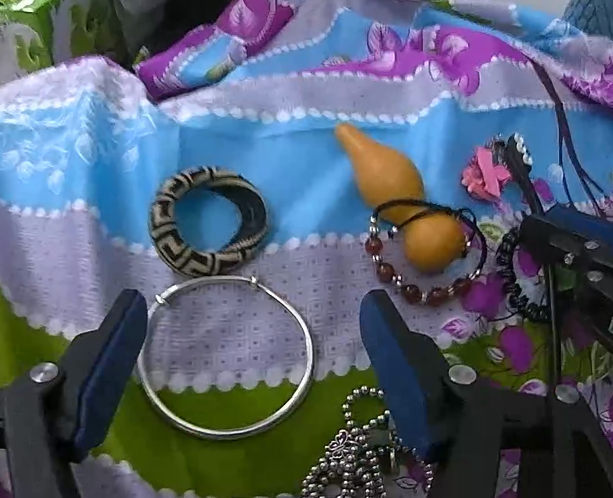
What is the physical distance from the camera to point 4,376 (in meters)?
0.10

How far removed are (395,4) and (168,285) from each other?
35.9 centimetres

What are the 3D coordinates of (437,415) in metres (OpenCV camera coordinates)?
(0.027, 0.034, 0.072)

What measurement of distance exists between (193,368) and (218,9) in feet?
1.56

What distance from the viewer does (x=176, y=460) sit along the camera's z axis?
11.3 centimetres

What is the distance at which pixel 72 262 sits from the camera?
135 mm

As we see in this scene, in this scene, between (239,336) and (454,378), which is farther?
(239,336)

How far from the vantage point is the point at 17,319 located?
121 millimetres

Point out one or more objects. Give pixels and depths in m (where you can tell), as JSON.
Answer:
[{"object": "red bead bracelet", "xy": [422, 279]}, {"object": "woven black-and-cream bangle", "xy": [208, 227]}, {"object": "yellow gourd pendant", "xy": [385, 174], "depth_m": 0.168}, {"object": "silver bangle", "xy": [227, 358]}]

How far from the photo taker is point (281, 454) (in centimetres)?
12.8

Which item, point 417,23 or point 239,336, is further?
point 417,23

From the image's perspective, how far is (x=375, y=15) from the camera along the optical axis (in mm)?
342

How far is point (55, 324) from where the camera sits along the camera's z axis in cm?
12.7

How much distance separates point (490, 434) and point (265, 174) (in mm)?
150

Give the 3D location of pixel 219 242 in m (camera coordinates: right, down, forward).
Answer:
(-0.036, -0.003, 0.160)

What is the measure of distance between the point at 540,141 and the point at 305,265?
18.9cm

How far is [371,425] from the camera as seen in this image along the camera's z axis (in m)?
0.14

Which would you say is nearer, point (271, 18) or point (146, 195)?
point (146, 195)
